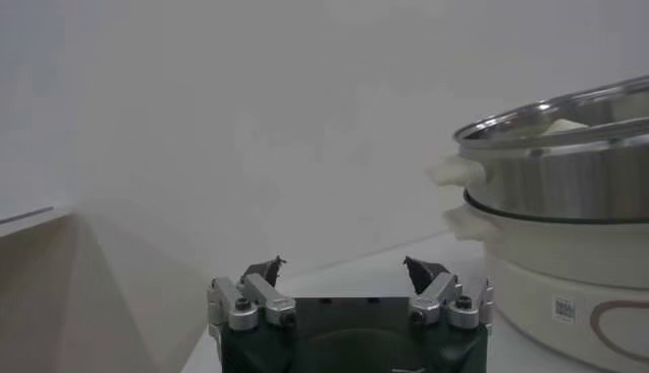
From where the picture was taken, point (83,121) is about 63 centimeters away.
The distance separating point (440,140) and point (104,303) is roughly 79 centimeters.
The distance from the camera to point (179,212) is 67 centimeters.
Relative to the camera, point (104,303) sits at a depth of 72 centimeters.
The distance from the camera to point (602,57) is 64 centimeters.
